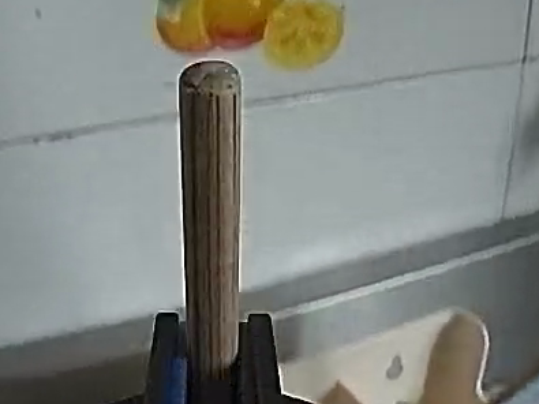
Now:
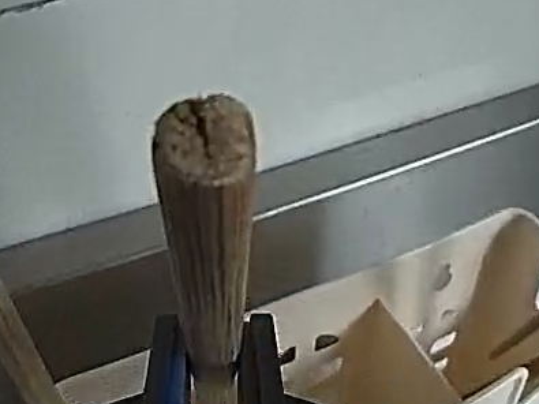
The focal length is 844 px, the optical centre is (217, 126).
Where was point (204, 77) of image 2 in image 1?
hidden
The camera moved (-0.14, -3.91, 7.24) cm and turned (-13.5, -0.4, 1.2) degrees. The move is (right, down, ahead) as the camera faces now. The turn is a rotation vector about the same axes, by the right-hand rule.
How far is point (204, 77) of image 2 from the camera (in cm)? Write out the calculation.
Same point in image 1: hidden, so can't triangulate
Depth ~ 34.8 cm
